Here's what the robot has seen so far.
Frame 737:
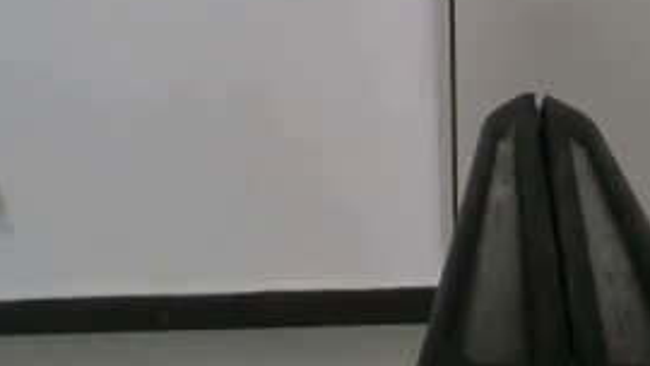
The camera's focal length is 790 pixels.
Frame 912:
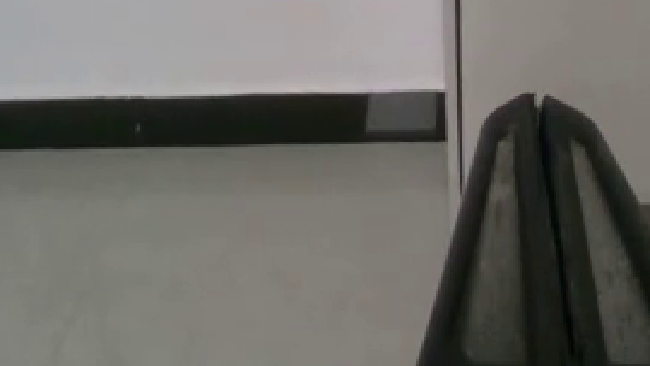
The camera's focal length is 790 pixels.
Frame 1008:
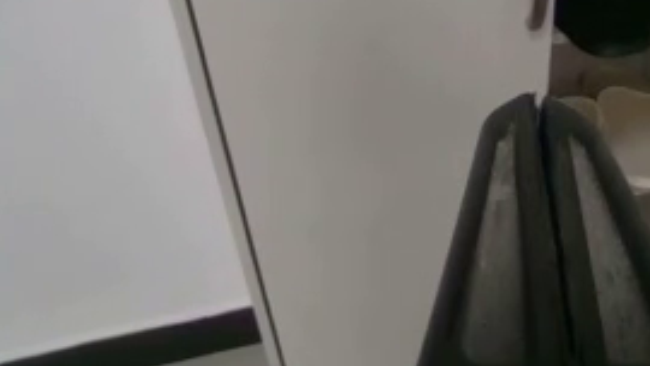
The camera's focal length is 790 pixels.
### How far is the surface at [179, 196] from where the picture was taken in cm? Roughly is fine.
89 centimetres

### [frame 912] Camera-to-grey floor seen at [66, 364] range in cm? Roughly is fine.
76 centimetres

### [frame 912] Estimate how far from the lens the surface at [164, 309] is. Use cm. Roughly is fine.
79 centimetres

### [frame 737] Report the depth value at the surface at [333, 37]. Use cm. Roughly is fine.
77 centimetres

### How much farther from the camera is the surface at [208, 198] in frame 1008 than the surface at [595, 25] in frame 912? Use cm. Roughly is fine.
37 centimetres

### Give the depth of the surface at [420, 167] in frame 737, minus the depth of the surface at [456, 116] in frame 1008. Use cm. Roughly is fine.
32 centimetres

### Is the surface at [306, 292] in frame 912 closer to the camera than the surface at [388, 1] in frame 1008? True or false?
False

